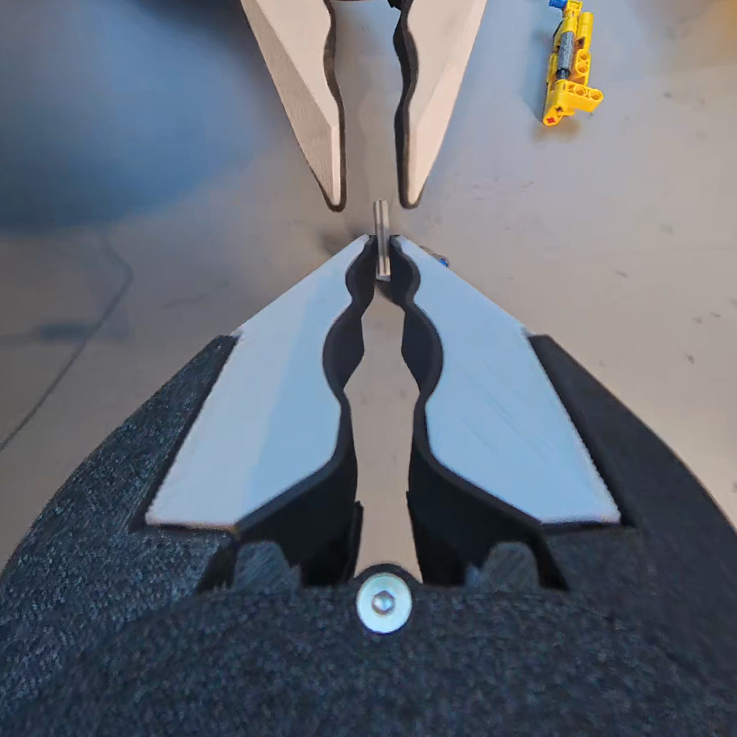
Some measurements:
At what distance from the camera does the point at <555, 108> appear?
A) 30.9 inches B) 16.1 inches C) 59.0 inches D) 8.4 inches
D)

At what distance from the camera does the grey worktop at <687, 211> appear?
A) 12.7 inches B) 4.3 inches C) 8.8 inches D) 6.1 inches
C)

At what distance from the camera does the point at <311, 621> appear?
A) 2.2 inches B) 4.4 inches
A)

At what distance from the camera does the point at <718, 525> appear?
A) 5.0 inches B) 2.6 inches
B)

